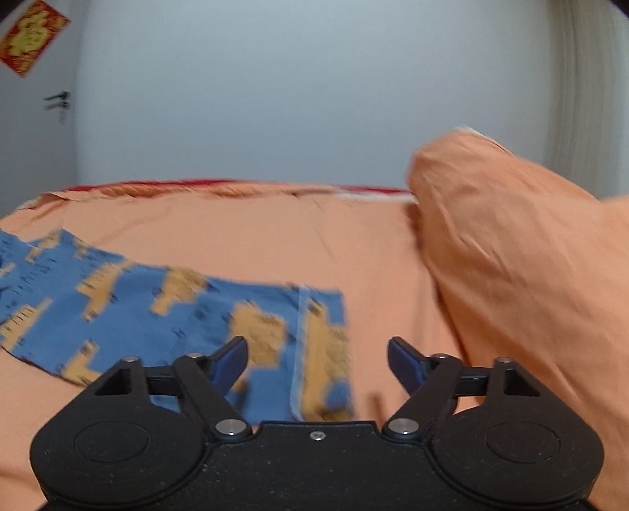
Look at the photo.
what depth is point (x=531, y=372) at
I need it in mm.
In camera coordinates, point (x=531, y=372) has a depth of 138 mm.

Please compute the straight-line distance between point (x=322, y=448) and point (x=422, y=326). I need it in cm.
From point (x=322, y=448) to point (x=422, y=326) it is 19.1 cm.

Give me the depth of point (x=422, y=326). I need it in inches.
From the viewpoint of this photo, point (x=422, y=326) is 8.8 in away.

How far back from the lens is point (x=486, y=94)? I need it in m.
In camera coordinates, point (x=486, y=94) has a depth of 1.360 m.

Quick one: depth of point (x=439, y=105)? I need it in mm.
Point (x=439, y=105) is at a depth of 1382 mm.

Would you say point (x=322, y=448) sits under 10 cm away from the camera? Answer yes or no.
Yes

